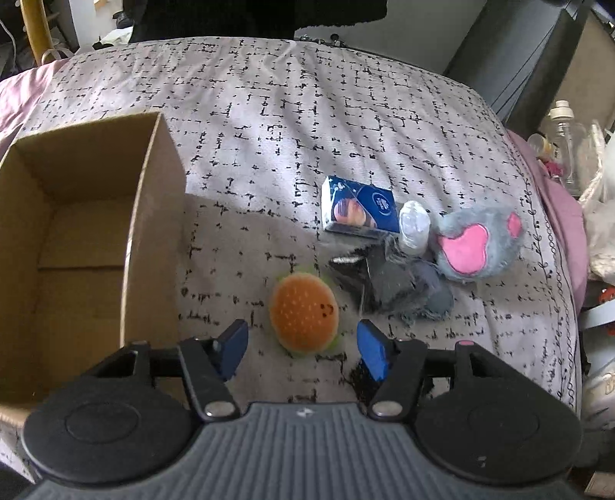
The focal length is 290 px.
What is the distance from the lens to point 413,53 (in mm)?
1160

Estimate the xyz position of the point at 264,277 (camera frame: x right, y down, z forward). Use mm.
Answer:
(-31, 16, 225)

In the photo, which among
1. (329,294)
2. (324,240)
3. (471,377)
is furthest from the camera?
(324,240)

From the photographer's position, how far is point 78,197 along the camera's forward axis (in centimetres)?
20.4

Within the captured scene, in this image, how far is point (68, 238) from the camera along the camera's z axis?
19.4cm

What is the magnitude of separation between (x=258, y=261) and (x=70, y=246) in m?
0.176

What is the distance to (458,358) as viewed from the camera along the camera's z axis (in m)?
0.080

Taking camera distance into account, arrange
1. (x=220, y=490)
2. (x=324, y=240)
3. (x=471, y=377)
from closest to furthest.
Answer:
(x=220, y=490), (x=471, y=377), (x=324, y=240)

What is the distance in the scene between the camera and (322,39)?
1.073 metres

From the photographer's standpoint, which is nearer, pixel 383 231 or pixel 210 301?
pixel 210 301

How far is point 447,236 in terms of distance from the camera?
9.14 inches

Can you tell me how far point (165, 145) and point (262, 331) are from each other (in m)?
0.150

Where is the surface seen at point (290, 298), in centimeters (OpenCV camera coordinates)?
(-0.9, 2.8, 19.3)

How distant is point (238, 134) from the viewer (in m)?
0.291

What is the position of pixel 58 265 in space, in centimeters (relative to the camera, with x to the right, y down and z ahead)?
(-21.5, 0.7, 18.3)

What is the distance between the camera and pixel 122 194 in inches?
8.54

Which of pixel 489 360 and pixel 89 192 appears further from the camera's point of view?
pixel 89 192

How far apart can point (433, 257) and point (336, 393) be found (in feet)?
0.521

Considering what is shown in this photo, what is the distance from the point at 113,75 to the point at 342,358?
49.2cm

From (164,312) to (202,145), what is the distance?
0.191m

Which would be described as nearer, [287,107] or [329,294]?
[329,294]

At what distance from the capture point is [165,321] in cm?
16.6

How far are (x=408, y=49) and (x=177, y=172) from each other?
5.059 ft
